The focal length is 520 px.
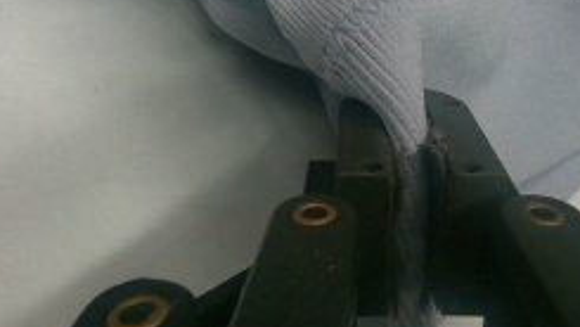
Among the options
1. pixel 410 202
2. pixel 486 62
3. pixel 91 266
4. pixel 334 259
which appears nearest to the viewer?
pixel 334 259

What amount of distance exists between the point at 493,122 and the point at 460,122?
46 millimetres

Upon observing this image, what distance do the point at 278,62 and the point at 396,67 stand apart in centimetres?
4.2

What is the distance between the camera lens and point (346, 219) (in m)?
0.071

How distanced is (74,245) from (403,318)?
6.6 cm

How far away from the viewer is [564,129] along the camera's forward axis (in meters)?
0.138

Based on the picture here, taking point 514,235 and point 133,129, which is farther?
point 133,129

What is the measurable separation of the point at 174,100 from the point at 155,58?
0.041 feet

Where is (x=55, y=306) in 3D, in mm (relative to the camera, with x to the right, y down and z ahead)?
(-44, 27, 105)

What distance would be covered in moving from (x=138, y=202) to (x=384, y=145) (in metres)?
0.057

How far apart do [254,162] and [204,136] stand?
0.013 metres

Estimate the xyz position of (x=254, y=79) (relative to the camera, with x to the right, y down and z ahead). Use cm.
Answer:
(-0.9, -2.1, 12.9)

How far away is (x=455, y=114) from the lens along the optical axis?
9.6 cm

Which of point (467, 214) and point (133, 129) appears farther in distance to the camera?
point (133, 129)

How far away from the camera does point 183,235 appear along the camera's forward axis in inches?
4.48

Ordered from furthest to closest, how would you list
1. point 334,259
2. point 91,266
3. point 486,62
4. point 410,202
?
1. point 486,62
2. point 91,266
3. point 410,202
4. point 334,259

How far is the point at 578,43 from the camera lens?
0.497 ft

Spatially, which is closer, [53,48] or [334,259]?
[334,259]

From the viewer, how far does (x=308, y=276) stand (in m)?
0.062

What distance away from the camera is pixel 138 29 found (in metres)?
0.129

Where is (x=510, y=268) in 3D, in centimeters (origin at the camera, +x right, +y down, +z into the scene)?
(2.8, 1.4, 6.5)

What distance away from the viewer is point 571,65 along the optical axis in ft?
0.489

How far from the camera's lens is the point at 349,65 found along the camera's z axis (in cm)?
9.3
